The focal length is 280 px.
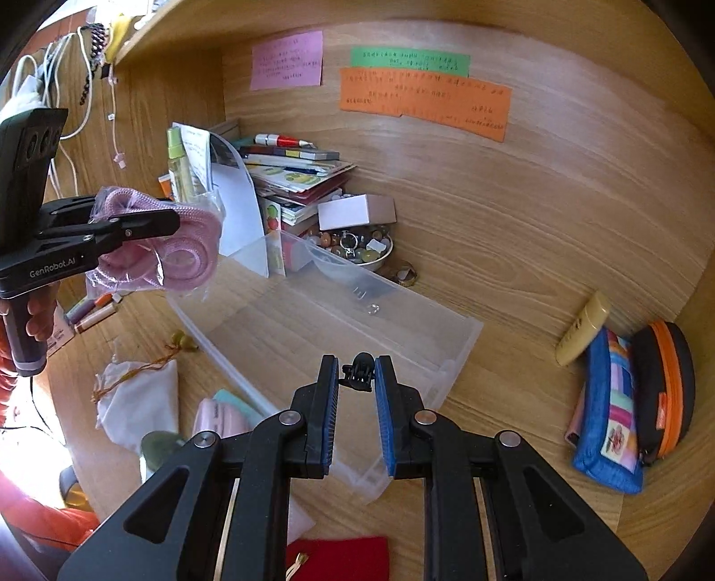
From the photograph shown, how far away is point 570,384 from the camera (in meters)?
0.24

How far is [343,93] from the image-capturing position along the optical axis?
10.91 inches

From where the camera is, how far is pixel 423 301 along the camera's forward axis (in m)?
0.23

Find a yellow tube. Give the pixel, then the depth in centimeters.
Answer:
(581, 328), 22.6 centimeters

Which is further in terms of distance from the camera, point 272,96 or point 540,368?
point 272,96

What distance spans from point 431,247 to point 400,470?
1.018 ft

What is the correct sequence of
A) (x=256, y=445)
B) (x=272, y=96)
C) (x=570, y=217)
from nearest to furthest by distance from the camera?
(x=256, y=445), (x=570, y=217), (x=272, y=96)

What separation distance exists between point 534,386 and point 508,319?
0.10 m

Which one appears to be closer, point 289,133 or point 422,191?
point 422,191

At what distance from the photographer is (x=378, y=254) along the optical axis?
0.32 m

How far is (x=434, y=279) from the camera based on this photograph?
0.36 metres

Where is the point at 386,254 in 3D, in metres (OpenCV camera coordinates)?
(0.039, -0.051, 0.325)

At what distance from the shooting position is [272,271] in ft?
1.13

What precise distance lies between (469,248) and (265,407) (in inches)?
10.88

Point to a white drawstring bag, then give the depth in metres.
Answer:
(138,397), 0.187 metres

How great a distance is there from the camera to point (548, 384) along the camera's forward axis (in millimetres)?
247

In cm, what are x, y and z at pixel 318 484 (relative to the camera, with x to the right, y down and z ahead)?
(-2.8, 15.1, 18.4)

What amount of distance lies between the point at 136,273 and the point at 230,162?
0.590 ft

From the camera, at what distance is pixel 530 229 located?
248 millimetres

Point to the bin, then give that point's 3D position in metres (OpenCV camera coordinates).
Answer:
[464,344], at (0.086, 0.037, 0.200)
